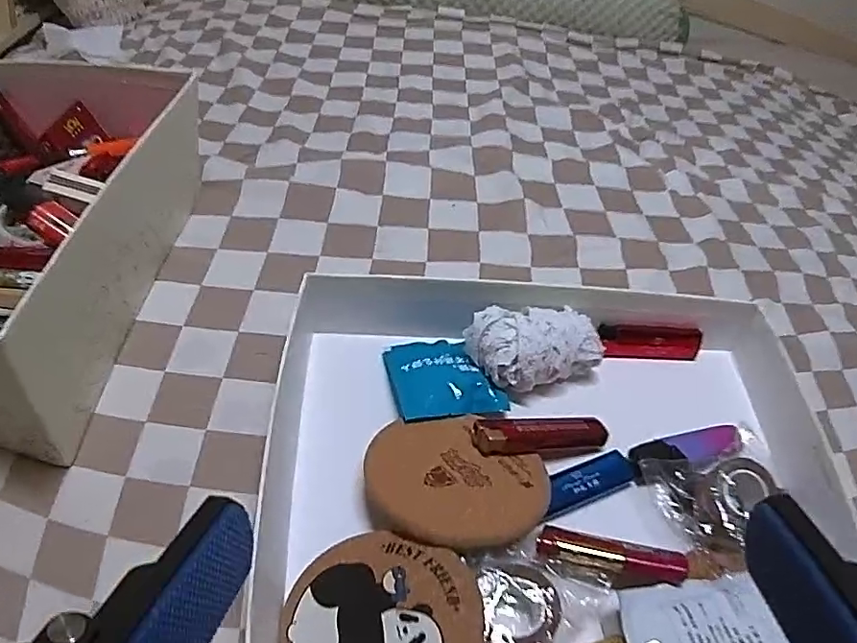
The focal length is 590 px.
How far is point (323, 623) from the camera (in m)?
0.24
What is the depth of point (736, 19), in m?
0.99
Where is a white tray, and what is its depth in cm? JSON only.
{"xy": [284, 406], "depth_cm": 29.2}
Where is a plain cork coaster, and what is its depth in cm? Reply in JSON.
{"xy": [457, 488], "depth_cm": 28.4}
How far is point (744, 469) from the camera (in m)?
0.30
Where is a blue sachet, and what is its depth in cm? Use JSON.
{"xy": [440, 379], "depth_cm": 34.6}
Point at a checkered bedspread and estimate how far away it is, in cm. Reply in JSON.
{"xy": [596, 156], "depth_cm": 57.6}
